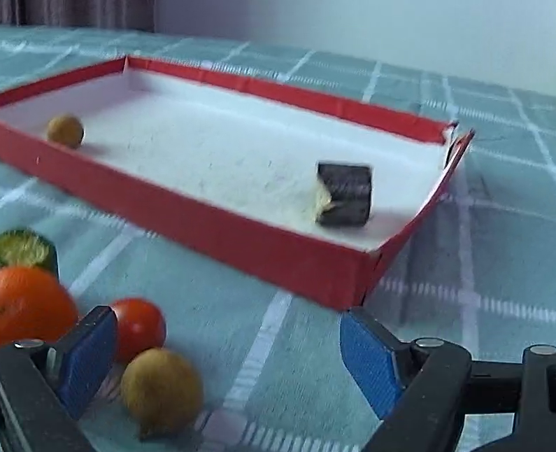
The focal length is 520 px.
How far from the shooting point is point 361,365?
0.380 ft

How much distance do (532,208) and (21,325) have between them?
1.067ft

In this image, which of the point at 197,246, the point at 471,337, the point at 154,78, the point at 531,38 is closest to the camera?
the point at 471,337

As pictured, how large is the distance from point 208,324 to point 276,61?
0.465 meters

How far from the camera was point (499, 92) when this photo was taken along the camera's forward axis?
24.04 inches

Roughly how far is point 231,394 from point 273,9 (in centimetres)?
120.7

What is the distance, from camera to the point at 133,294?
0.766ft

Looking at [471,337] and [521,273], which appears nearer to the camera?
[471,337]

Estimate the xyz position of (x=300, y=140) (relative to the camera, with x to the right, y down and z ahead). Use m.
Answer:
(0.017, -0.064, 0.395)

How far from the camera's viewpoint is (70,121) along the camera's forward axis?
34.3 cm

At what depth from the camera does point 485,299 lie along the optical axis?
0.251 m

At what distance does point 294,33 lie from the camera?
123.9cm

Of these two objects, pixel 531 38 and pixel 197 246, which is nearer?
pixel 197 246

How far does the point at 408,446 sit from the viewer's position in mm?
64

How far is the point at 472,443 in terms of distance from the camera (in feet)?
0.538

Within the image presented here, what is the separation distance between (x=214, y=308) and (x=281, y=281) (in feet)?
0.111

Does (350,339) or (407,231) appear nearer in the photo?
(350,339)

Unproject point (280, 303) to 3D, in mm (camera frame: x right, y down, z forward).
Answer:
(1, 35, 238)

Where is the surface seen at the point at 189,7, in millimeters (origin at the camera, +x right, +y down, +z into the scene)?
(-240, -605, 1347)

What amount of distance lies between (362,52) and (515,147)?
807mm

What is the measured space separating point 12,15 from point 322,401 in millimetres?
1150

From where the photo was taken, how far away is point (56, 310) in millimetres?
171

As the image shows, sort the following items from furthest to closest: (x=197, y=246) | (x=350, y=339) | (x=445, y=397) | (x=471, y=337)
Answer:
1. (x=197, y=246)
2. (x=471, y=337)
3. (x=350, y=339)
4. (x=445, y=397)
